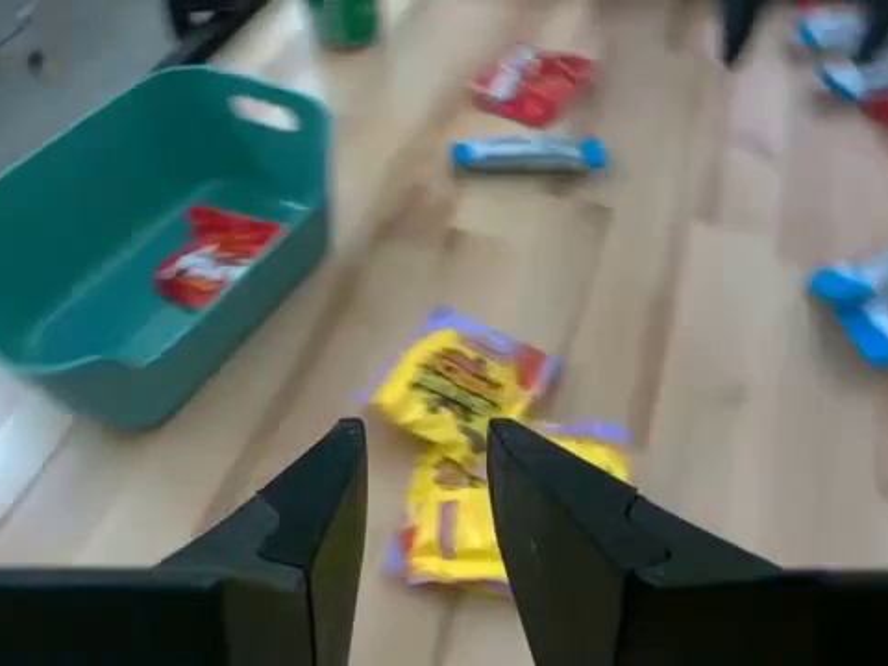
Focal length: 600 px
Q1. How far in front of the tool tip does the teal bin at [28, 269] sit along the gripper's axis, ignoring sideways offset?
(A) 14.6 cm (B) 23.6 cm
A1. B

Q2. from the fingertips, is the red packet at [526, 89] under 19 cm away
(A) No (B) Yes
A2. A

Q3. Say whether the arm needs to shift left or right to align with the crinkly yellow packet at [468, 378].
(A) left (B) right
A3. B

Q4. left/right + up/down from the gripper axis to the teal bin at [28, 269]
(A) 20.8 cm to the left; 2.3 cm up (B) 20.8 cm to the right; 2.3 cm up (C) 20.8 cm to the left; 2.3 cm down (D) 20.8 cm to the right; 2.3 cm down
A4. C

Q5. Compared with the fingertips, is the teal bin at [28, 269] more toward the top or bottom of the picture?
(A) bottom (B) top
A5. B

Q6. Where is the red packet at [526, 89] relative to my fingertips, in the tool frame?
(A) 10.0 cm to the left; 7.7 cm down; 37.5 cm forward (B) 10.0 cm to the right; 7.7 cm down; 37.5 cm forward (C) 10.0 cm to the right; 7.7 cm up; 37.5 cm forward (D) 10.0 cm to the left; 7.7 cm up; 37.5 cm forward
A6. C

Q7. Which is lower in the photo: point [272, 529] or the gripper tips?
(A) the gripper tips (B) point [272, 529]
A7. B

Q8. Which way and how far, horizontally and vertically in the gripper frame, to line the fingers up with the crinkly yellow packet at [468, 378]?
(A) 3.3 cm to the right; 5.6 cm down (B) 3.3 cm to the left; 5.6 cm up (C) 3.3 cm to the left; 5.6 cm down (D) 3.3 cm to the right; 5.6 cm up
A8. A

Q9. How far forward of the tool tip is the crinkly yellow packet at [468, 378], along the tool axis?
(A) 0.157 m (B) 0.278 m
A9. A

